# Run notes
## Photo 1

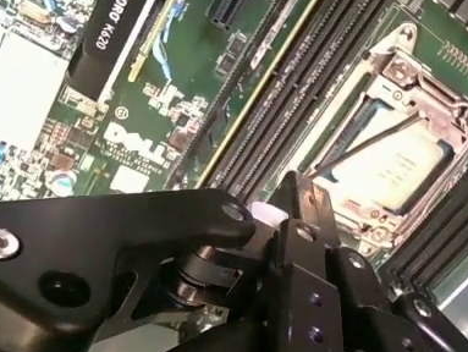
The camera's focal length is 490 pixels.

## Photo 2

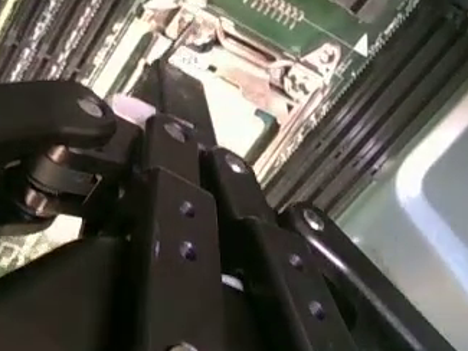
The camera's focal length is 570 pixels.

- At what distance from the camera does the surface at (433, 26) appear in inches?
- 7.9 in
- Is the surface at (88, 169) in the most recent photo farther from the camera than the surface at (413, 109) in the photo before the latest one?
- No
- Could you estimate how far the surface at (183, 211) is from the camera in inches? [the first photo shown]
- 4.0 in
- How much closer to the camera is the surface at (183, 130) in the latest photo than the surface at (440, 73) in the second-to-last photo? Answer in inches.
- 3.4 in
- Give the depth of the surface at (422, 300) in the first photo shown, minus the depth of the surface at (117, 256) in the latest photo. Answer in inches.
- 1.1 in
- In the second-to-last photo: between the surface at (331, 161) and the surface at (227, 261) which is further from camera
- The surface at (331, 161)
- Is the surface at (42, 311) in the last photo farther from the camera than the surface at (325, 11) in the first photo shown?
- No
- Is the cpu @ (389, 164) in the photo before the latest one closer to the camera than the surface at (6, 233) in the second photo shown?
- No
